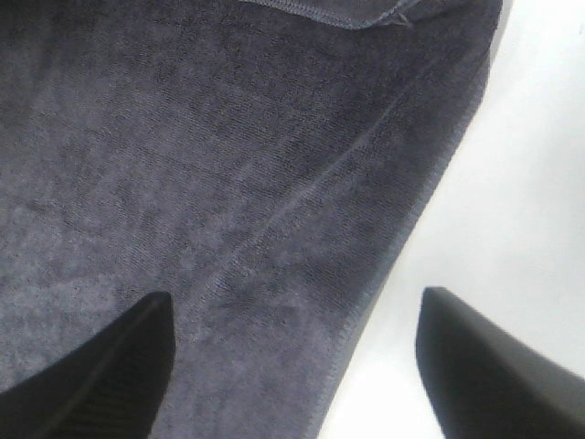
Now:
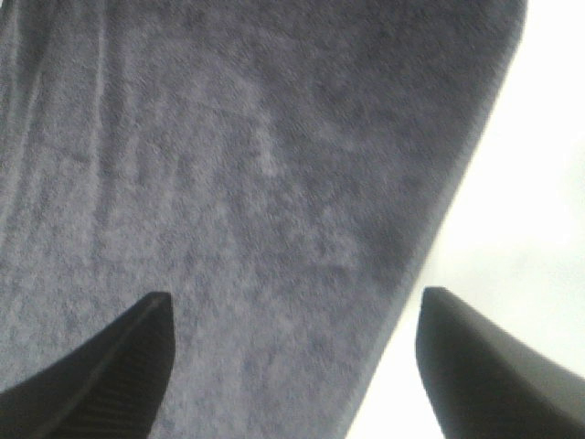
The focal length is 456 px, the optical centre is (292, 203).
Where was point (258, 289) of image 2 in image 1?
[210, 333]
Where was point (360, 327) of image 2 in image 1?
[310, 368]
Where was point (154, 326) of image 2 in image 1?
on the gripper
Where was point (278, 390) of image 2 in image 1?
[229, 434]
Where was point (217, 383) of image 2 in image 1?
[167, 429]
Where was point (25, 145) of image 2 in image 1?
out of view
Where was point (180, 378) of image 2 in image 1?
hidden
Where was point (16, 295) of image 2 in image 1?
out of view
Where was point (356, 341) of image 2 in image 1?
[306, 382]
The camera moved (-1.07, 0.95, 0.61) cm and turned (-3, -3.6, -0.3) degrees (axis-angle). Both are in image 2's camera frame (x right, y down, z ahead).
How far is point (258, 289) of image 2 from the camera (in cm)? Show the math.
Same point in image 1: (210, 333)
Lens distortion: small
Without the rotation = (210, 333) rotated by (3, 3.6, 0.3) degrees = (240, 306)
Disparity in x = 240 - 258 = -18 px
Pixels from centre = 240 - 292 = -52 px
Depth = (focal length * move right - pixels from centre * move ahead) / disparity = (456 * (-1.07) - (-52) * 0.61) / (-18) = (-487.92 - (-31.72)) / (-18) = -456.2 / (-18) = 25.3 cm
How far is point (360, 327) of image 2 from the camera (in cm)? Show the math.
Same point in image 1: (310, 368)
Lens distortion: small
Without the rotation = (310, 368) rotated by (3, 3.6, 0.3) degrees = (337, 342)
Disparity in x = 337 - 360 = -23 px
Pixels from centre = 337 - 292 = 45 px
Depth = (focal length * move right - pixels from centre * move ahead) / disparity = (456 * (-1.07) - 45 * 0.61) / (-23) = (-487.92 - 27.45) / (-23) = -515.37 / (-23) = 22.4 cm
